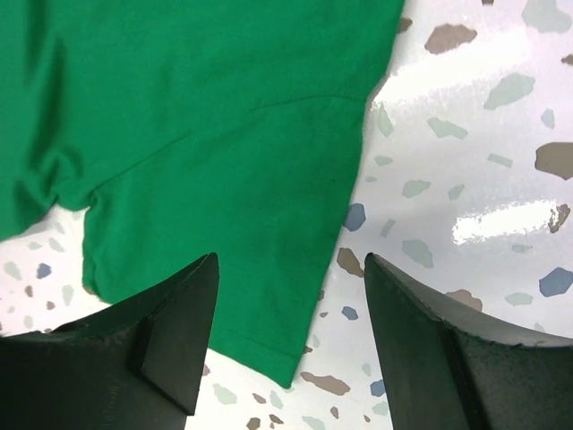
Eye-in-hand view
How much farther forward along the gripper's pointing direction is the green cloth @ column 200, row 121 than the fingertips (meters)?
about 0.094 meters
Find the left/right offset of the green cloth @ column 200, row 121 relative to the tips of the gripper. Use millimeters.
left: 53 millimeters
